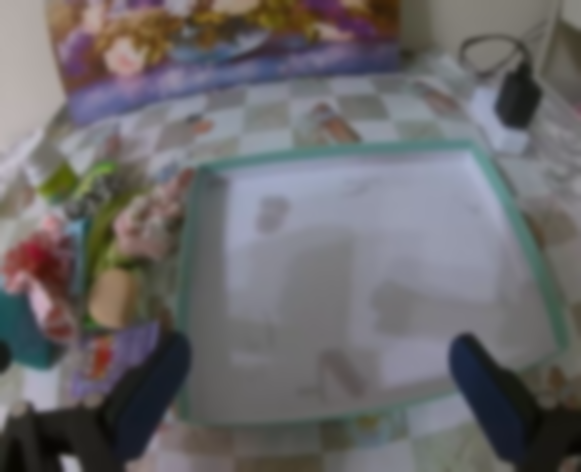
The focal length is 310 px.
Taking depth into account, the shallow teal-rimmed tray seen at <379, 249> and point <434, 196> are 9 centimeters apart.
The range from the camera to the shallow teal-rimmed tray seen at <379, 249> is 25 centimeters.
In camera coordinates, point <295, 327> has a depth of 23 centimeters.
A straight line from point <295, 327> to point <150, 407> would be 16 centimeters long.
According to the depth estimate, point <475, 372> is 8 centimeters from the camera.
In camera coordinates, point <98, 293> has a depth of 22 centimeters.
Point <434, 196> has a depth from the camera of 28 centimeters.
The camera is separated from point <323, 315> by 23 centimeters.
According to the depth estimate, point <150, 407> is 7 centimeters from the camera.
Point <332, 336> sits 22 centimeters from the camera.
